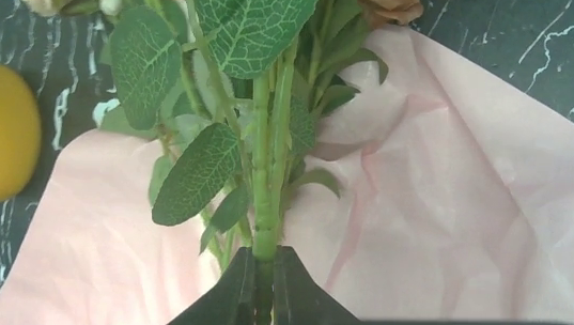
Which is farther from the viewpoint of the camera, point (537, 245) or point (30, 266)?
point (30, 266)

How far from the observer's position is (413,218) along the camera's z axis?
0.24 metres

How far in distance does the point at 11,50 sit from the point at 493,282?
42.9 centimetres

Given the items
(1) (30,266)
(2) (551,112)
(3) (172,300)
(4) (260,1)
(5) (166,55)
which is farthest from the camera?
(1) (30,266)

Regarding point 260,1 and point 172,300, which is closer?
point 260,1

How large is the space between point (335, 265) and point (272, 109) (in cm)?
15.2

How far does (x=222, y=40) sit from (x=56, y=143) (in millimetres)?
330

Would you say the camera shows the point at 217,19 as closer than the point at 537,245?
Yes

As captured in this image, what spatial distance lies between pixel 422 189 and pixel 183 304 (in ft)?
0.60

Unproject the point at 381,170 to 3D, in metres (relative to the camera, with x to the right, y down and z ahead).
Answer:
(0.051, 0.005, 0.252)

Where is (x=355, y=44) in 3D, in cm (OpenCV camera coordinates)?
(3.3, -5.7, 23.0)

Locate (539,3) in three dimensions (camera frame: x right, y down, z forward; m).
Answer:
(0.122, -0.076, 0.233)

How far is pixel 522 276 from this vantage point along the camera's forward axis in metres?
0.21

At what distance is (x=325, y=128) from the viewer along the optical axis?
268mm

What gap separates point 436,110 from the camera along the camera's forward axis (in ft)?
0.80

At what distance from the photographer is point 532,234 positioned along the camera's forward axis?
207mm

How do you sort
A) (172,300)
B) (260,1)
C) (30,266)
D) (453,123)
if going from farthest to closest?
(30,266) → (172,300) → (453,123) → (260,1)

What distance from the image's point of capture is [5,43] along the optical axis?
16.52 inches

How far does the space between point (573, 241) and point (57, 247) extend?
1.200 feet

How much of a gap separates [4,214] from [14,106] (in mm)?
120

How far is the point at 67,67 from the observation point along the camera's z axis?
0.38 metres

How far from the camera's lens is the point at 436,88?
243mm

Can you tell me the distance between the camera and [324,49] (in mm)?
233
